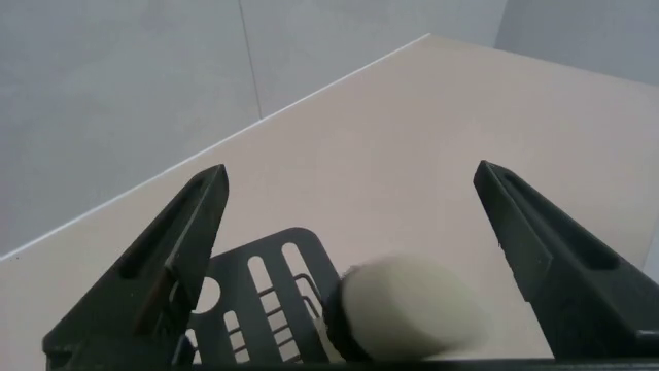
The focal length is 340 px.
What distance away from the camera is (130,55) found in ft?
1.362

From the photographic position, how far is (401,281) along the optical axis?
1.212 ft

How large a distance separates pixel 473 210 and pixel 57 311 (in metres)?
0.507

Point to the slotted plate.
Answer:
(273, 278)

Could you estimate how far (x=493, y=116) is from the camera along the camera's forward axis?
0.643 metres

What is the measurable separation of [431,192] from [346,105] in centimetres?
28.7

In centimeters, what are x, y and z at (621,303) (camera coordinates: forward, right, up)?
(6.7, 6.0, -2.3)

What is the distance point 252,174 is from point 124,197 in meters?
0.188

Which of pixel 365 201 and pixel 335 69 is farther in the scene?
pixel 335 69

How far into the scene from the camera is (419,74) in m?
0.765

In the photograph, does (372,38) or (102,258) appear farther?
(372,38)

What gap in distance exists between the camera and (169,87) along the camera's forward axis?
1.542 ft

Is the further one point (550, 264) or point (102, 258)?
point (102, 258)

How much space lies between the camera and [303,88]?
67.0cm

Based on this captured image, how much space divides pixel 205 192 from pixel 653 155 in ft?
2.438

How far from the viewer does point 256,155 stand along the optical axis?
554mm

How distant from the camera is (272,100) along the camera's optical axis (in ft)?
2.049

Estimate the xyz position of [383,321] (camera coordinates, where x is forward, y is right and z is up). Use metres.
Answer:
(0.336, 0.055, -0.129)
